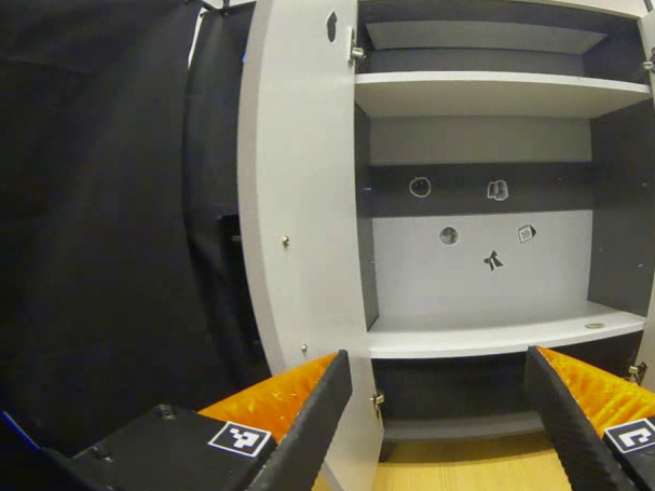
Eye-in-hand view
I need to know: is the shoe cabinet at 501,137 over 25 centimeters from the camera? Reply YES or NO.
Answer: YES
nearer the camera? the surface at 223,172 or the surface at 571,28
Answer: the surface at 571,28
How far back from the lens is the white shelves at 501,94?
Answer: 42.0 centimeters
